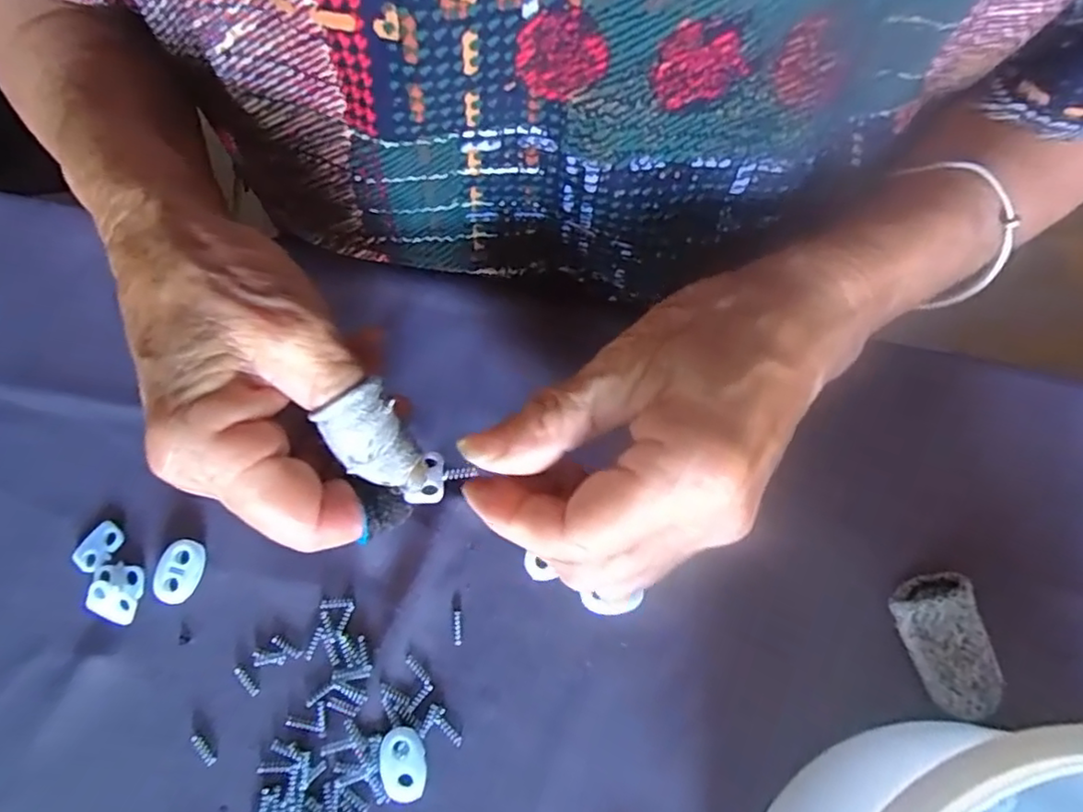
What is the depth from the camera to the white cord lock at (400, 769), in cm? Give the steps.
Edge pixels: (402, 726), (402, 803)
Actual span across the view: about 2.6 cm
Apparent span = 803 - 726 = 77 px
Focal length: about 630 px
Depth = focal length * actual span / apparent span = 630 * 2.6 / 77 = 21.3 cm
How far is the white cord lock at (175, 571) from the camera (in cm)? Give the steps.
Edge pixels: (193, 540), (165, 604)
Actual span across the view: about 2.6 cm
Apparent span = sqrt((193 - 165)^2 + (604 - 540)^2) = 70 px
Depth = focal length * actual span / apparent span = 630 * 2.6 / 70 = 23.4 cm
